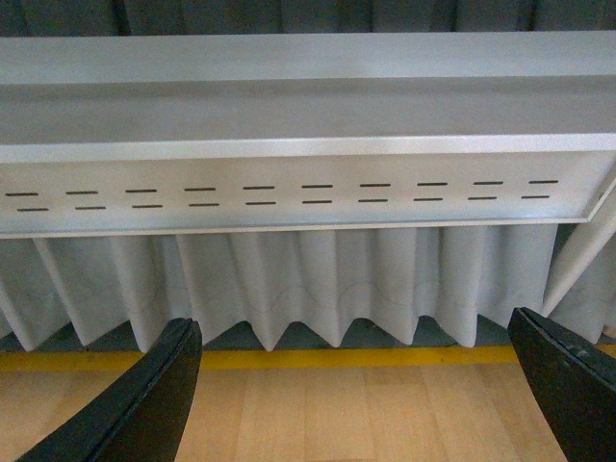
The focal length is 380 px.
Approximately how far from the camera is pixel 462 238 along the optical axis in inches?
26.26

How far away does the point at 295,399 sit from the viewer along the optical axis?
29.22 inches

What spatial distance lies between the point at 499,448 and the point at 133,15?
86.1 cm

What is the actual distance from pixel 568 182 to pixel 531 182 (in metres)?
0.06

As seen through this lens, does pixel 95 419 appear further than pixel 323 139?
No

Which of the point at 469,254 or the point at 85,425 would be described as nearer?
the point at 85,425

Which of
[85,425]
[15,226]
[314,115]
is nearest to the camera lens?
[85,425]

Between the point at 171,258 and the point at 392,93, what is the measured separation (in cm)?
47.1

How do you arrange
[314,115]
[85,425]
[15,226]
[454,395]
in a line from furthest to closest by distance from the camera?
1. [454,395]
2. [15,226]
3. [314,115]
4. [85,425]

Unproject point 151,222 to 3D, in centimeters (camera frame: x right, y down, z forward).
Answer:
(-25.2, -2.1, 61.5)

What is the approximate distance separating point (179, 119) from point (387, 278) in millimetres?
434

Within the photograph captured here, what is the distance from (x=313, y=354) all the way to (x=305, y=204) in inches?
15.62

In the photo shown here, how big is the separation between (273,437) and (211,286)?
29.1cm

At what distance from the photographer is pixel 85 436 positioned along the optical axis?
0.201ft

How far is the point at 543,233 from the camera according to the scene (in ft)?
2.11

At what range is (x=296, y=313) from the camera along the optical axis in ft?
2.40

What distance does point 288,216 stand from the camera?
60.7 centimetres

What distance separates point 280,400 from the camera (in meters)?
0.74

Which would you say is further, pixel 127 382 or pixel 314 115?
pixel 314 115

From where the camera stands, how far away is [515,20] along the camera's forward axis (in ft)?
1.65

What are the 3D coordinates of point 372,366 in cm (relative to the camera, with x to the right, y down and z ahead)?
(13.7, 27.7, 81.2)

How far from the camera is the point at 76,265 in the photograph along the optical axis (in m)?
0.68

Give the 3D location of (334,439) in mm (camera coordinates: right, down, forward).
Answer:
(46, 356, 665)
